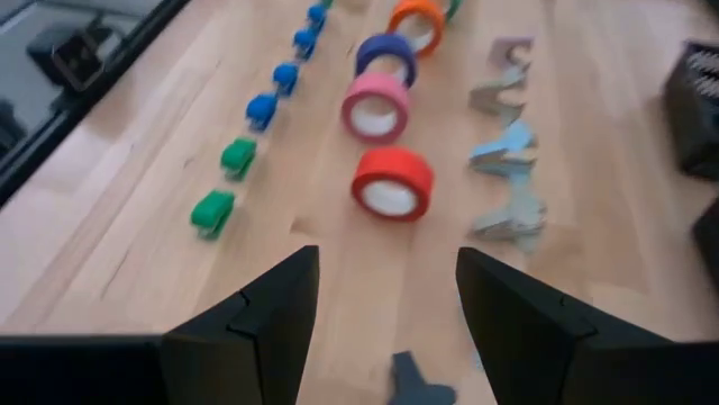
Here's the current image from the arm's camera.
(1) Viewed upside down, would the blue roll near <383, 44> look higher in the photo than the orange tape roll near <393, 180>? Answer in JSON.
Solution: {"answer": "no"}
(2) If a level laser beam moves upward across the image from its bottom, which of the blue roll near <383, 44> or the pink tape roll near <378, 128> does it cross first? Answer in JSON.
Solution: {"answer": "the pink tape roll"}
